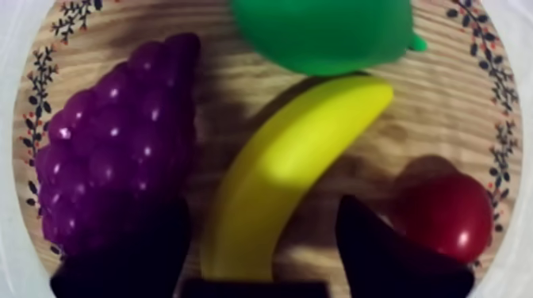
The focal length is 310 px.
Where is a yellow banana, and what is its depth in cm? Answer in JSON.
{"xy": [293, 174], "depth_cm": 11.4}
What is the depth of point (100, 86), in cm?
10.4
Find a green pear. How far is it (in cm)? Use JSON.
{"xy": [325, 32], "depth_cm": 9.5}
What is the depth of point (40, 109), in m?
0.13
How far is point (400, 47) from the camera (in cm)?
11.1
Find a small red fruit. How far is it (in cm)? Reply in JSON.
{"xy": [444, 215], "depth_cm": 11.7}
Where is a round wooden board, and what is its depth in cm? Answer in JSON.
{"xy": [448, 103], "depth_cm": 14.1}
